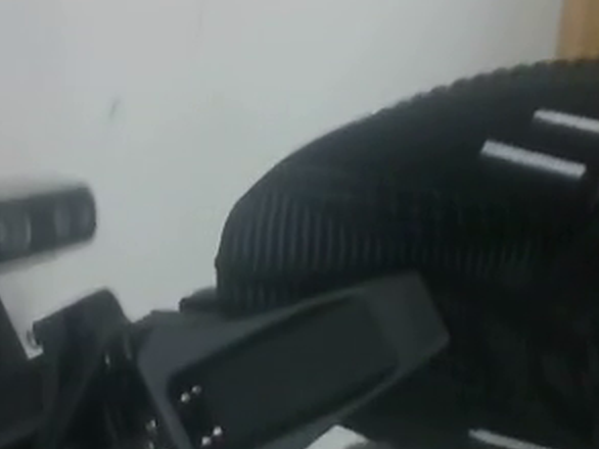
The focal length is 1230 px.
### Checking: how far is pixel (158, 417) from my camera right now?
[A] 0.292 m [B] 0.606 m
[A]

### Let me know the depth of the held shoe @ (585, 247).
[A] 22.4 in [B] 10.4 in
[B]

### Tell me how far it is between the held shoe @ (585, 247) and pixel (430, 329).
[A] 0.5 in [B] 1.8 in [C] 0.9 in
[B]

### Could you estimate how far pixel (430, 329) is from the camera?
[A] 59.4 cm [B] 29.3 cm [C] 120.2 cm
[B]

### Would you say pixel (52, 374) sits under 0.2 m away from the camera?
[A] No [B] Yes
[A]

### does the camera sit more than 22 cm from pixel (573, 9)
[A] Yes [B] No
[A]

